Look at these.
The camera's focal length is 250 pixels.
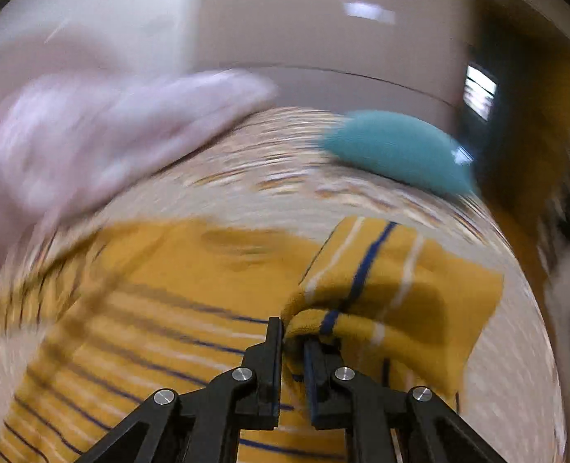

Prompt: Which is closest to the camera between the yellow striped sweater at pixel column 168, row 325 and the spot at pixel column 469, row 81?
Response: the yellow striped sweater at pixel column 168, row 325

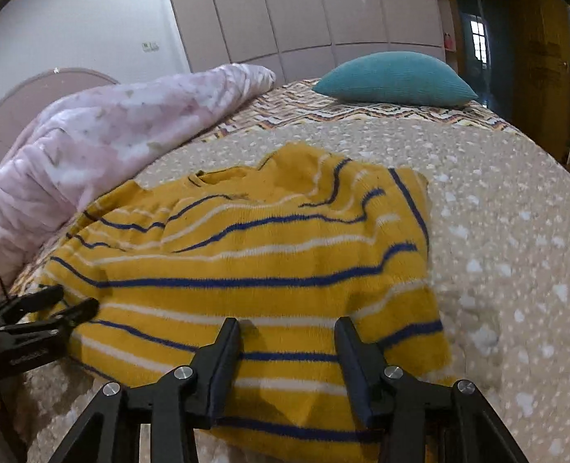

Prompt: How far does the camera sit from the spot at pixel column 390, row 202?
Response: roughly 15.0 centimetres

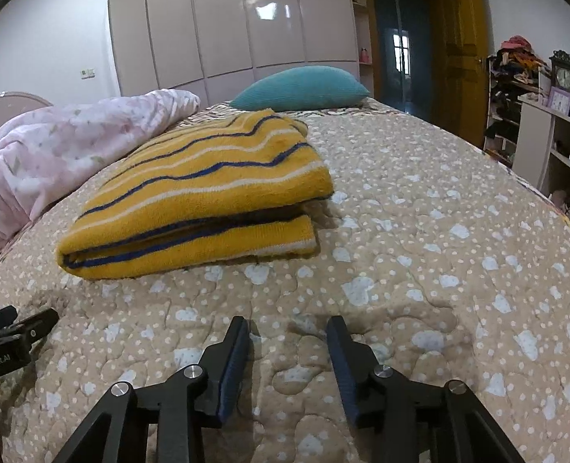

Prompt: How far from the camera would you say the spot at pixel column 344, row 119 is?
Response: roughly 48.8 centimetres

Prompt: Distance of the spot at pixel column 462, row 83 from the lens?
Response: roughly 186.4 centimetres

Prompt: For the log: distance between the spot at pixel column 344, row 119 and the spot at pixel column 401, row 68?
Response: roughly 295.5 centimetres

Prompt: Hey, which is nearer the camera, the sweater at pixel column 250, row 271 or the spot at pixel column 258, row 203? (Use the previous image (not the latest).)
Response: the sweater at pixel column 250, row 271

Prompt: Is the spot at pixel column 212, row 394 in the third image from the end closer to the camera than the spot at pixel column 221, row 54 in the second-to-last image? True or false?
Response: true

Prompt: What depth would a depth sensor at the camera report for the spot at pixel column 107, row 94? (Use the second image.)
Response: roughly 46.6 centimetres

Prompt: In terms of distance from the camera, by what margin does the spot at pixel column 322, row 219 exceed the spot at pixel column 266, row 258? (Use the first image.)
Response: roughly 12.0 centimetres

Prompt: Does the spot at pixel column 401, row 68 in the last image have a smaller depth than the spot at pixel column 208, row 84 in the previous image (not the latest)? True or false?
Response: false

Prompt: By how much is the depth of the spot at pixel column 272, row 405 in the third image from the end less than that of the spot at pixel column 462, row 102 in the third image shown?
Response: 191.6 centimetres

